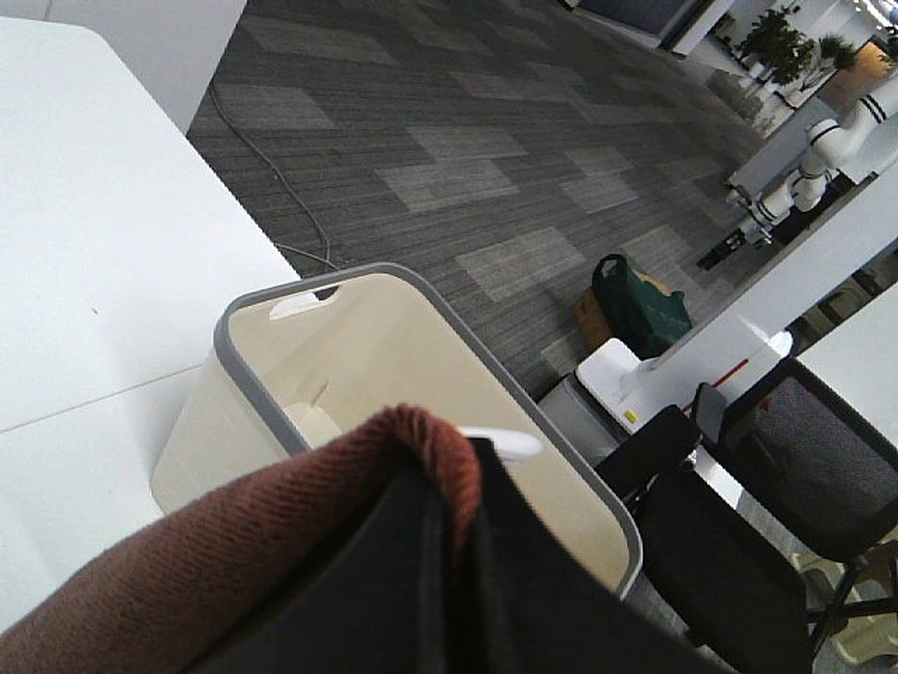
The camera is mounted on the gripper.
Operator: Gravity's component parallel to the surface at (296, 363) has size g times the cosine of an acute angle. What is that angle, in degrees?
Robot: 9
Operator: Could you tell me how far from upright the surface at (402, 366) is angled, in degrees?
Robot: 1
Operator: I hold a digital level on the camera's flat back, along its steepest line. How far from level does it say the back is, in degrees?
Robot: 59
